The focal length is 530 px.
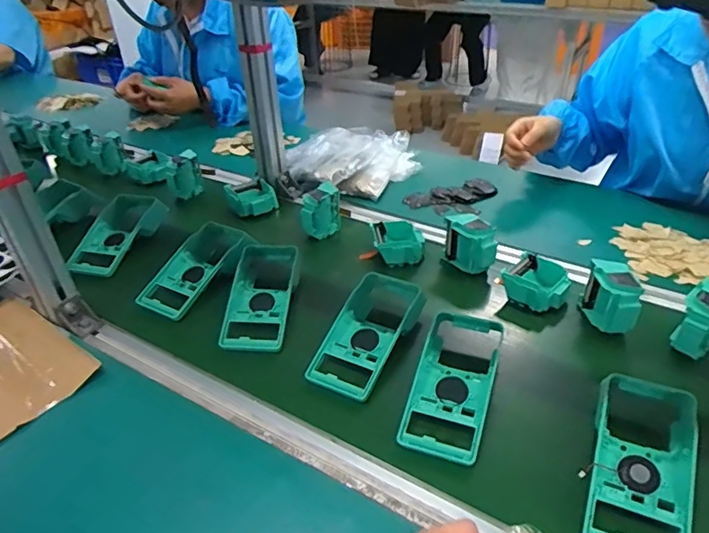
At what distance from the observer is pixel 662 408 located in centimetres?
55.7

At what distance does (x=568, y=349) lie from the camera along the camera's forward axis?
682 mm

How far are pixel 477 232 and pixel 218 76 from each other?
1.004 m

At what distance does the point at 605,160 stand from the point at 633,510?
0.858 m

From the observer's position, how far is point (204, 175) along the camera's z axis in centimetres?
105.0

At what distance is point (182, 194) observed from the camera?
3.408 ft

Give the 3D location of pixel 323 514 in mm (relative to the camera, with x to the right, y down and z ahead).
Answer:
(-29, 231, 483)

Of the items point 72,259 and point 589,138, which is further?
point 589,138

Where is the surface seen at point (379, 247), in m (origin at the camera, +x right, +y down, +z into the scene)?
(0.037, -0.029, 0.805)

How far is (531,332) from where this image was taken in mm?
700

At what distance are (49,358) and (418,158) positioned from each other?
0.807 m

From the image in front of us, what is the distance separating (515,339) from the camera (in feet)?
2.270

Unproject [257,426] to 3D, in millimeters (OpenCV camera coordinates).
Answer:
(-105, 173, 564)

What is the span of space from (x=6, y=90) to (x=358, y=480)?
232.2cm

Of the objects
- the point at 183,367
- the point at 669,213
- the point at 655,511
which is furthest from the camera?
the point at 669,213

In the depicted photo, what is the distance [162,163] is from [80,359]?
56.7 centimetres

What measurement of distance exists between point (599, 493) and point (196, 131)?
4.000 feet

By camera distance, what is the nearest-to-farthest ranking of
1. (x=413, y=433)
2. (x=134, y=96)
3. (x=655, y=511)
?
1. (x=655, y=511)
2. (x=413, y=433)
3. (x=134, y=96)

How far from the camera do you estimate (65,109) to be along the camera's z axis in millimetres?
1592

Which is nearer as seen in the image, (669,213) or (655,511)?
(655,511)

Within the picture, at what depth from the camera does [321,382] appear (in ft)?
1.999

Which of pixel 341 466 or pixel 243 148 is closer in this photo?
pixel 341 466

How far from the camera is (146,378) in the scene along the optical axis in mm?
628
